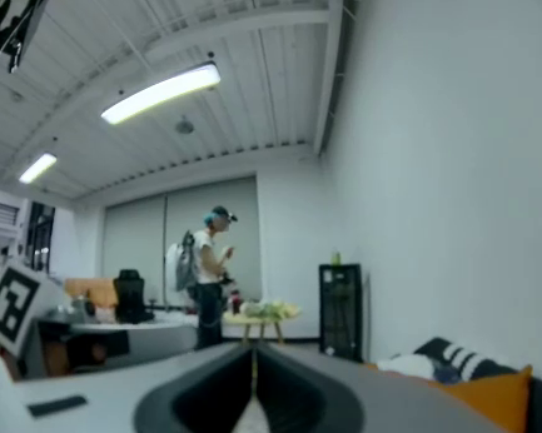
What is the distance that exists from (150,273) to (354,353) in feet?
10.984

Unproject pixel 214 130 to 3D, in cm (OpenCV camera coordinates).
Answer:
(-75.6, -121.4, 251.0)

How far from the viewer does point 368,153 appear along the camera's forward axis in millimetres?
1463

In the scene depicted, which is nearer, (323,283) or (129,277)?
(323,283)

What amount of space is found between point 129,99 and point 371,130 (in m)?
2.011

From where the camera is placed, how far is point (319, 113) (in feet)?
6.893

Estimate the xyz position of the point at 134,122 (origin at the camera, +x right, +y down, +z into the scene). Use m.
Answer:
(-1.689, -1.288, 2.000)

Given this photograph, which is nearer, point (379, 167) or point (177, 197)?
point (379, 167)

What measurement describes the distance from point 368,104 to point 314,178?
1.560 meters

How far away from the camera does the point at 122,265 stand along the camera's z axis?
300.5 centimetres

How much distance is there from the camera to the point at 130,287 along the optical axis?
235.1 cm

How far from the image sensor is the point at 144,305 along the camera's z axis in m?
2.458

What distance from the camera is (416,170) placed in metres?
0.879

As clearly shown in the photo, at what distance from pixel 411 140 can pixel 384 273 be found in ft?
2.911

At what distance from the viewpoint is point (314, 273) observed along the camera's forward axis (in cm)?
243.2

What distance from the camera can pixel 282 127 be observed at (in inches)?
102.47

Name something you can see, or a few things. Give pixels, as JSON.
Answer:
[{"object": "cushion", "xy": [492, 398]}]

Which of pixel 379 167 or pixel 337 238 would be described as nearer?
pixel 379 167
